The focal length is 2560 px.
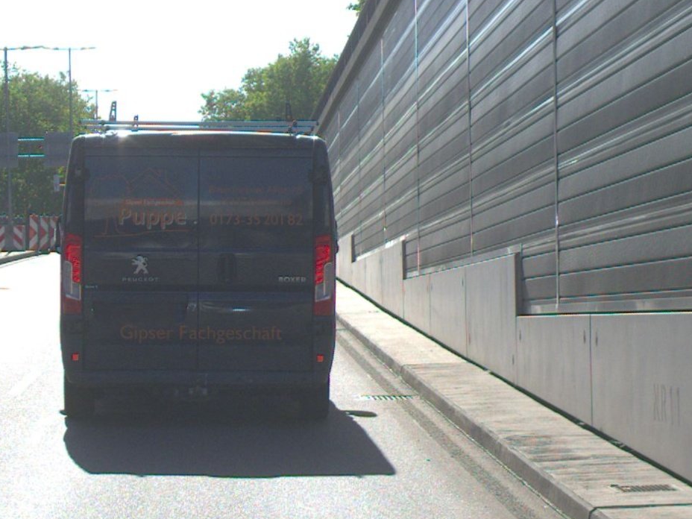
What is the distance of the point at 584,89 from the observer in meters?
18.2

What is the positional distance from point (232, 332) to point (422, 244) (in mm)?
14865

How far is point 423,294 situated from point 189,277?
1499 cm

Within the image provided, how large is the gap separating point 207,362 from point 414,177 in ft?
55.7

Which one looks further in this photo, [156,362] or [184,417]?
[184,417]

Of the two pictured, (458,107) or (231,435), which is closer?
(231,435)

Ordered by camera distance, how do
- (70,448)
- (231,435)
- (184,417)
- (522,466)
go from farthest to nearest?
(184,417) > (231,435) > (70,448) > (522,466)

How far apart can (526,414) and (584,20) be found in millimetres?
2869

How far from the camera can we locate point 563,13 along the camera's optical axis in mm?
19249

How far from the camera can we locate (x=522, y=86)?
22.0 m

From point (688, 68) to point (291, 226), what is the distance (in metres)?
4.81

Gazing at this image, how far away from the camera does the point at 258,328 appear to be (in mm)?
18153

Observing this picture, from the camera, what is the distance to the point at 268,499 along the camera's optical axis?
1416 cm

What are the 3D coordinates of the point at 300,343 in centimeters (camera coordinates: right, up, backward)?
(-32, -59, -1815)

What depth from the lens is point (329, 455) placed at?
16.8m

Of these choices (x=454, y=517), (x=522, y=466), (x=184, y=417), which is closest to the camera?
(x=454, y=517)

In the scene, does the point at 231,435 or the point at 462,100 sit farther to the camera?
the point at 462,100

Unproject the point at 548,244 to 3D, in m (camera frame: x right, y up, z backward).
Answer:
(1.59, 0.11, -20.21)

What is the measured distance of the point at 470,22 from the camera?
2632cm

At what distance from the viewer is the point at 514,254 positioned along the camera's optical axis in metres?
22.9

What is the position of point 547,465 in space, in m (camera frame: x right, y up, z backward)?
(1.18, -1.20, -15.02)

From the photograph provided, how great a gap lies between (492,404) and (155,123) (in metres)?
3.41

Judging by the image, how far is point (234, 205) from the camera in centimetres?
1814
